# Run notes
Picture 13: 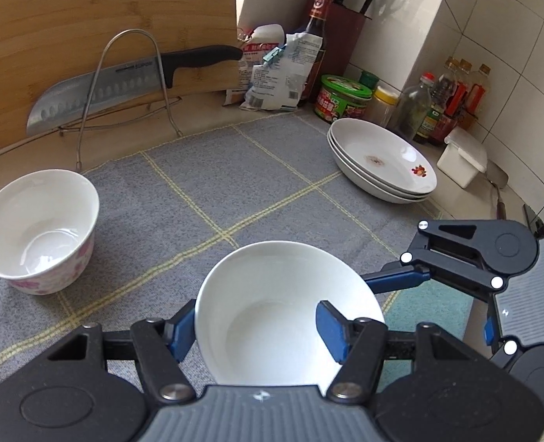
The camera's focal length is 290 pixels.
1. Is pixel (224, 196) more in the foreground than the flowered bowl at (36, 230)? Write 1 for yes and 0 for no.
0
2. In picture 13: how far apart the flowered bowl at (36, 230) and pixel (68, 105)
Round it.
14 cm
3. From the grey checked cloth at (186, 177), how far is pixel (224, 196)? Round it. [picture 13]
5 cm
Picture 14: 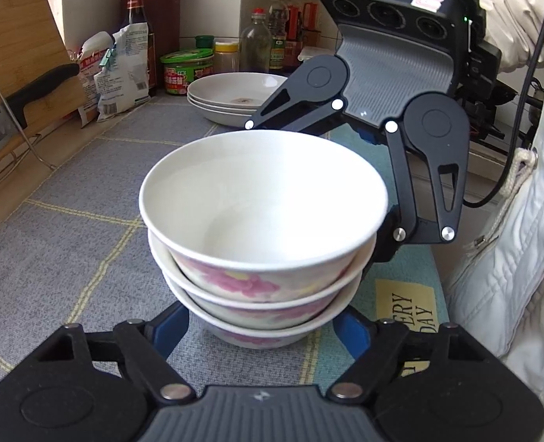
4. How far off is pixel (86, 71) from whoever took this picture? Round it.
37 cm
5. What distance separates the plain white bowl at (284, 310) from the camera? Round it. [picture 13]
17 cm
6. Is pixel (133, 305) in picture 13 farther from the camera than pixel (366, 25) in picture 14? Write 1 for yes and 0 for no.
1
